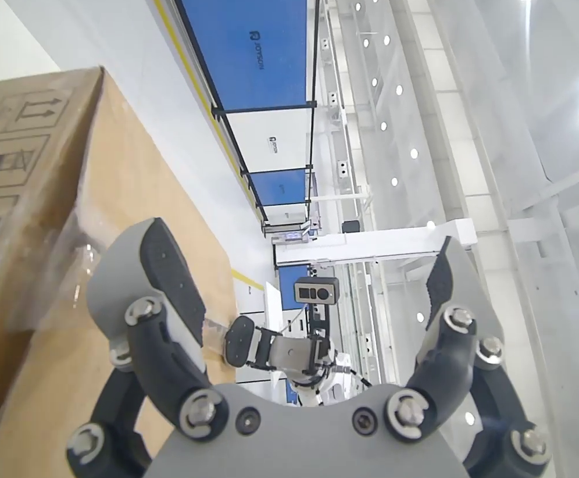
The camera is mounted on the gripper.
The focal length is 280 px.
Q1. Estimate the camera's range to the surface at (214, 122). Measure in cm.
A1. Roughly 304 centimetres

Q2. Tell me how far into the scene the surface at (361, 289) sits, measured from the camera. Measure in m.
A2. Roughly 8.89 metres

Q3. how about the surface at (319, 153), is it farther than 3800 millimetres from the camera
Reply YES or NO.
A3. YES

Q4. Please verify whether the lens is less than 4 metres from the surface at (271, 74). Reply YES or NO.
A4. YES

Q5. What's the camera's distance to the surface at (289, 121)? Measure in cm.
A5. Roughly 323 centimetres

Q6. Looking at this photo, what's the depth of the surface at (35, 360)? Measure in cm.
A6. Roughly 13 centimetres

